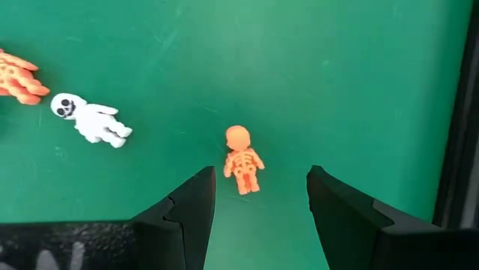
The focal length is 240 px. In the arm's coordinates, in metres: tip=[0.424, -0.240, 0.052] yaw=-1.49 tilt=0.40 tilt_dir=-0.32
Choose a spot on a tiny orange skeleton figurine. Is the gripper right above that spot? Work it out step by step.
Tiny orange skeleton figurine: at (241, 159)
Where the gripper would land: (251, 168)
Error right in the picture ≈ -0.006 m
Error up in the picture ≈ 0.004 m
Picture right, in the arm's axes = (cos(yaw), sin(yaw)) = (cos(-1.49), sin(-1.49)) = (0.081, -0.997)
Picture up, in the arm's axes = (-sin(yaw), cos(yaw)) = (0.997, 0.081)
Move = error right · picture right + error up · picture up = -0.006 · (0.081, -0.997) + 0.004 · (0.997, 0.081) = (0.004, 0.006) m
Target = tip + move = (0.424, -0.240) + (0.004, 0.006) = (0.428, -0.234) m
Length of the move = √(0.004² + 0.006²) = 0.007 m
Lined up (within 0.02 m)? 0.007 < 0.02, so yes
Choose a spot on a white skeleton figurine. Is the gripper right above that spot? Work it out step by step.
White skeleton figurine: at (90, 119)
Where the gripper would land: (251, 168)
Error right in the picture ≈ -0.089 m
Error up in the picture ≈ 0.026 m
Picture right, in the arm's axes = (cos(yaw), sin(yaw)) = (cos(-1.49), sin(-1.49)) = (0.081, -0.997)
Picture up, in the arm's axes = (-sin(yaw), cos(yaw)) = (0.997, 0.081)
Move = error right · picture right + error up · picture up = -0.089 · (0.081, -0.997) + 0.026 · (0.997, 0.081) = (0.019, 0.091) m
Target = tip + move = (0.424, -0.240) + (0.019, 0.091) = (0.443, -0.149) m
Length of the move = √(0.019² + 0.091²) = 0.093 m
Lined up (within 0.02 m)? 0.093 ≥ 0.02, so no
